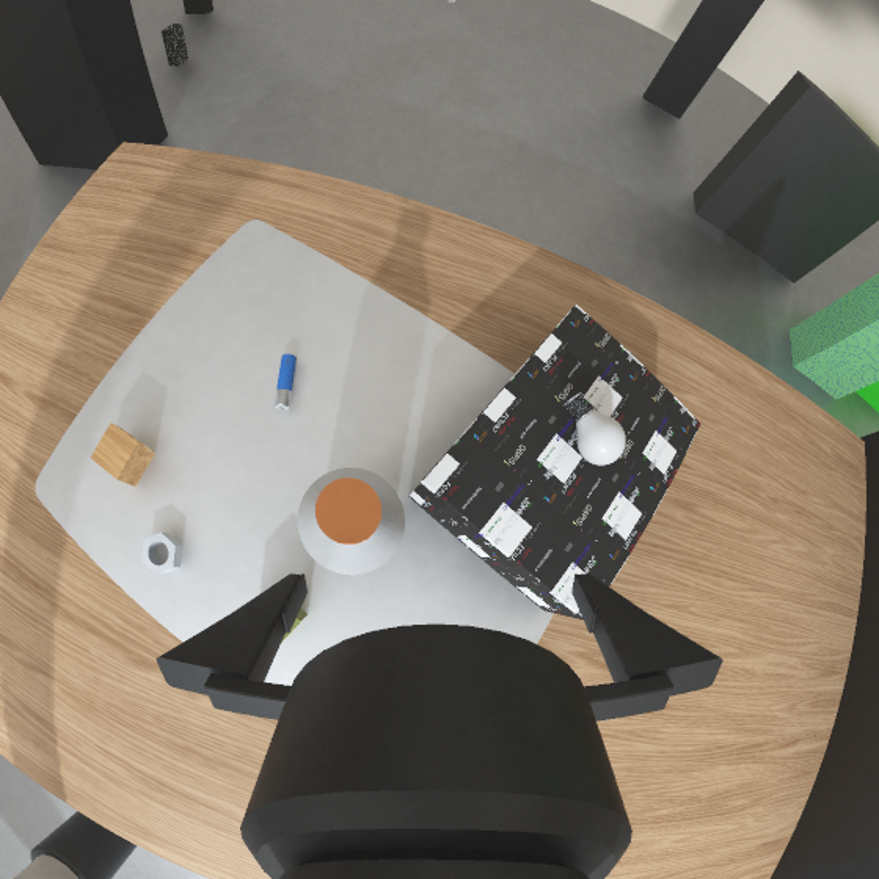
the battery forward distance from tips along the gripper's axis	24 centimetres.
the box at (543, 471) forward distance from tips along the gripper's axis	17 centimetres.
the bulb forward distance from tips along the gripper's axis	16 centimetres.
the block at (123, 455) forward distance from tips along the gripper's axis	16 centimetres.
the nut forward distance from tips along the gripper's axis	15 centimetres.
the point at (154, 465) forward distance from tips along the gripper's axis	20 centimetres.
